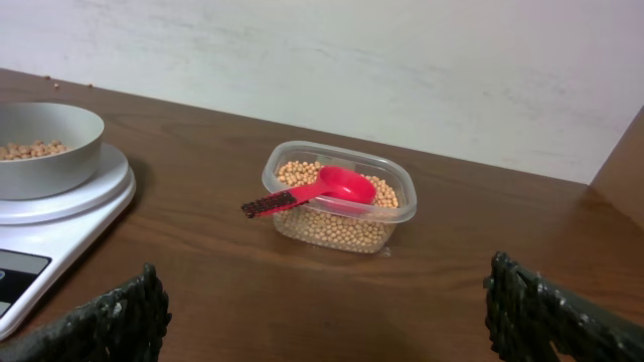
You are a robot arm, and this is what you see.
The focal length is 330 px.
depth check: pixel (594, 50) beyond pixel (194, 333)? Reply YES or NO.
YES.
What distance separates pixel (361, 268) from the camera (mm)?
Around 334 millimetres.
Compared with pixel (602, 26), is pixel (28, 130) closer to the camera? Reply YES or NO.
YES.
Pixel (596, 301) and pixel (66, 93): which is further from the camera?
Pixel (66, 93).
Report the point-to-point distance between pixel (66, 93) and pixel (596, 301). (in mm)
Around 816 millimetres.
